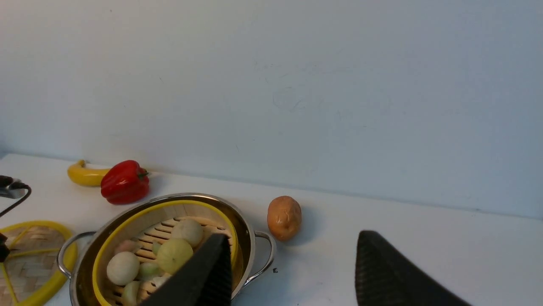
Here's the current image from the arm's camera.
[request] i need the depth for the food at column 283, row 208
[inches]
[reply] 27.1
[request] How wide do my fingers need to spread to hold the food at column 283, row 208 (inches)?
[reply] 2.4
